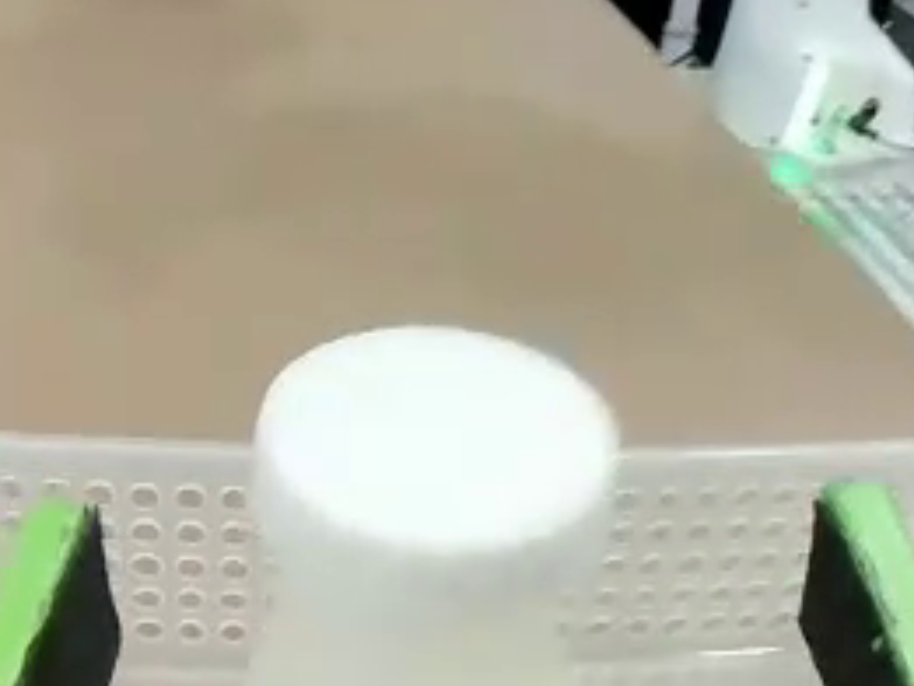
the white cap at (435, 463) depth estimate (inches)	6
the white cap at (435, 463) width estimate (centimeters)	5
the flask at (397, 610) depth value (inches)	6
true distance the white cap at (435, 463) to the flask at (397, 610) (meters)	0.02
